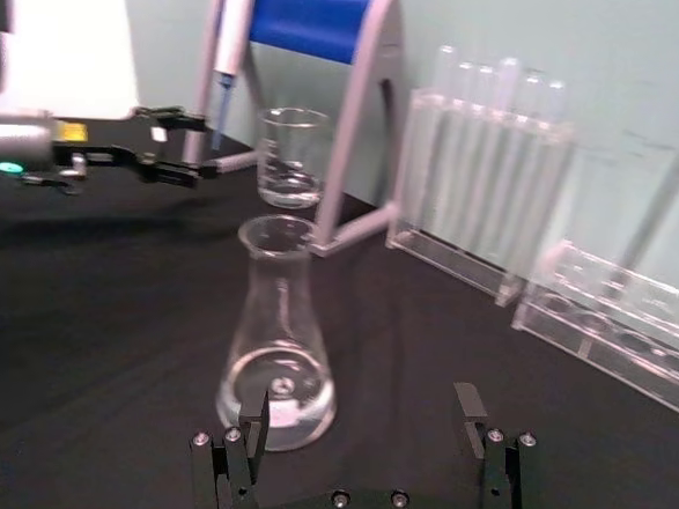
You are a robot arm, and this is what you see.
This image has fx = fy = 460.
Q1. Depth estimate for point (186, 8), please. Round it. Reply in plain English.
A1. The camera sees point (186, 8) at a depth of 32 inches.

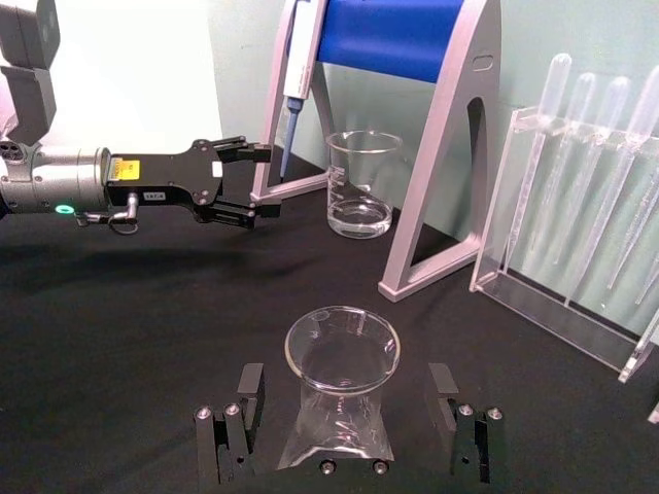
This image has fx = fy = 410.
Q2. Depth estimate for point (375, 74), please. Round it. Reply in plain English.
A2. The camera sees point (375, 74) at a depth of 22 inches.

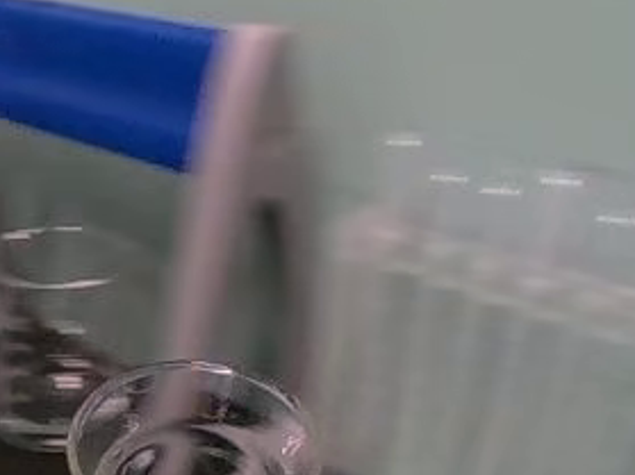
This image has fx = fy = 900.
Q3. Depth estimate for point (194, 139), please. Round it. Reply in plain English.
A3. The camera sees point (194, 139) at a depth of 16 inches.

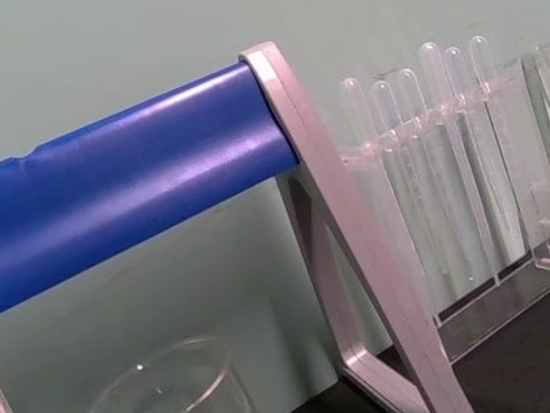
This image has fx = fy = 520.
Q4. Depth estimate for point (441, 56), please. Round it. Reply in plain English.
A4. The camera sees point (441, 56) at a depth of 20 inches.

